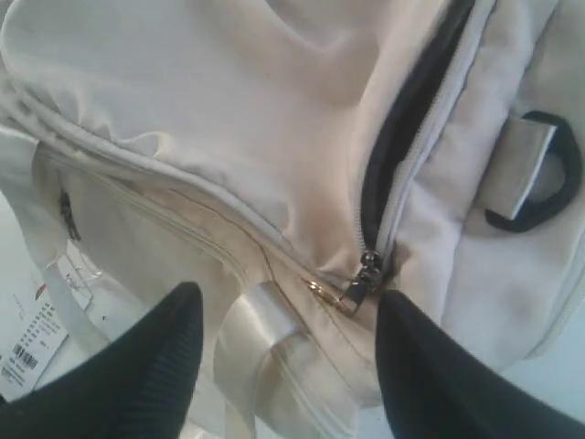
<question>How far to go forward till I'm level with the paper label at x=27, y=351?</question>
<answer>Roughly 23.6 centimeters.</answer>
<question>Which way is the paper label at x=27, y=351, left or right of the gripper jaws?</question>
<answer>Left.</answer>
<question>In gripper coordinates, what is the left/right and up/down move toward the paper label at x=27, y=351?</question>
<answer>Left: 23.3 centimeters, down: 19.8 centimeters.</answer>
